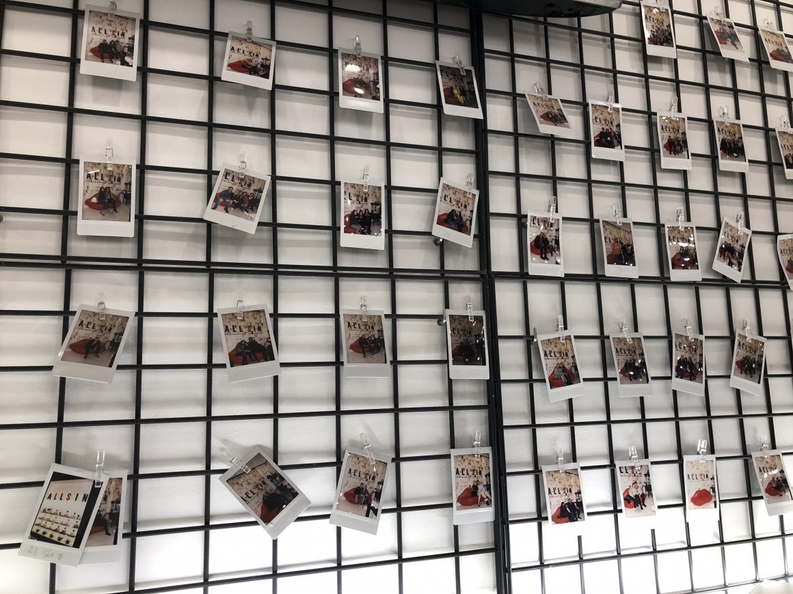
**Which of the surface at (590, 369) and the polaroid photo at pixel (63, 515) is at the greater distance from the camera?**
Probably the surface at (590, 369).

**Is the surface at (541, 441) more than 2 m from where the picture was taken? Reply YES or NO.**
NO

